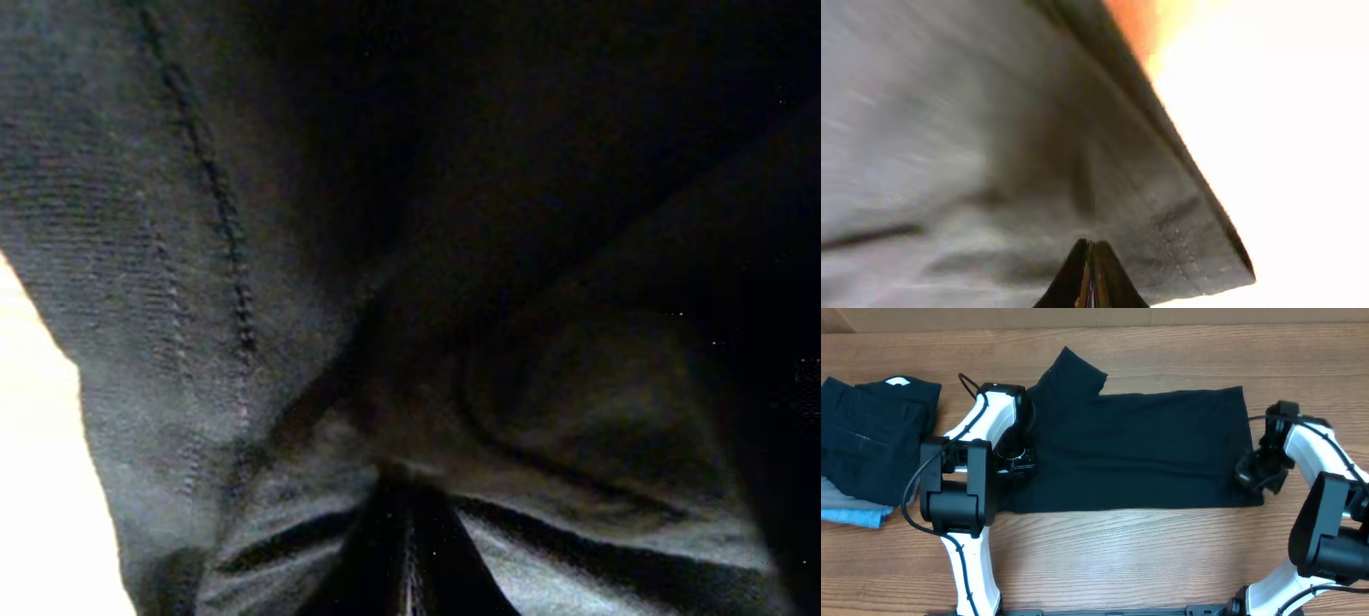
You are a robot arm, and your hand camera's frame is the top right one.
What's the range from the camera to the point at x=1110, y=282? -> 6.3 centimeters
